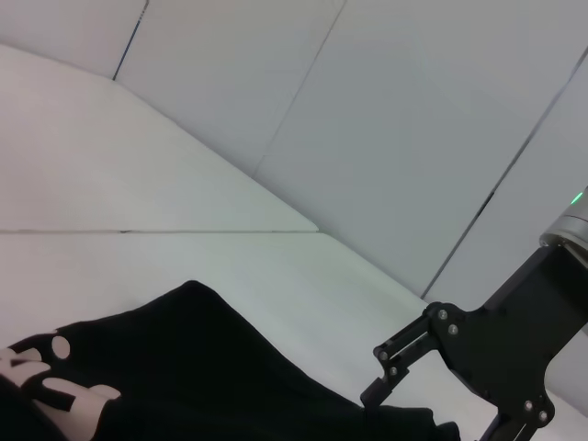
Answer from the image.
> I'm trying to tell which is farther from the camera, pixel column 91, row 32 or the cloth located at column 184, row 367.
pixel column 91, row 32
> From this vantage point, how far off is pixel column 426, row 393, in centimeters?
58.0 cm
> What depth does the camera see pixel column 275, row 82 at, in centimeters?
103.4 cm
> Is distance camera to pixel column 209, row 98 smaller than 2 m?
yes
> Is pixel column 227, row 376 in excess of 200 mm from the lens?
yes
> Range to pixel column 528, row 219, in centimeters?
84.3 cm
